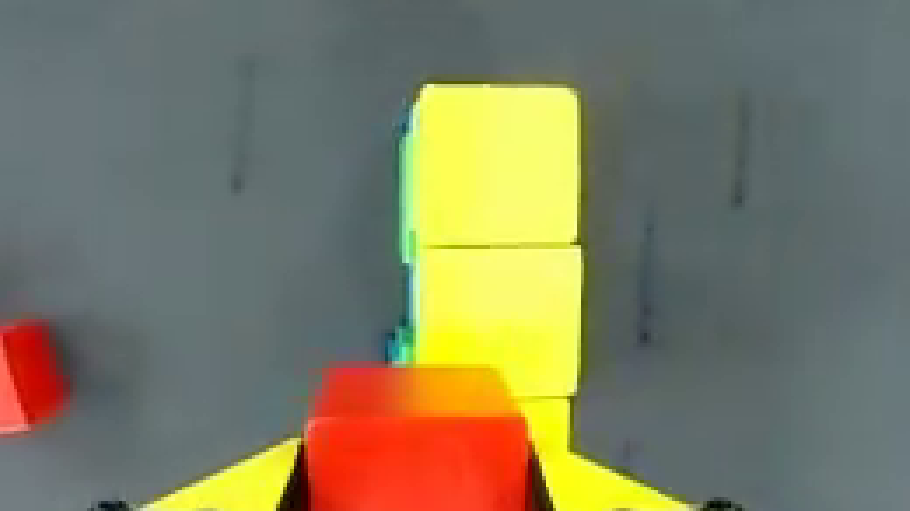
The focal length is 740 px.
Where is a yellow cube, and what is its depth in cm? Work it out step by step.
Location: (502, 309)
Edges: (414, 322), (579, 322)
Size in the image = 579 - 414 = 165 px
Actual size ≈ 3.1 cm
Depth = focal length × actual size / size in the image = 740 × 3.1 / 165 = 13.9 cm
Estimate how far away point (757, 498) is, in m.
0.23
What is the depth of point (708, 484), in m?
0.23
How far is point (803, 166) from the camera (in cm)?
23.3
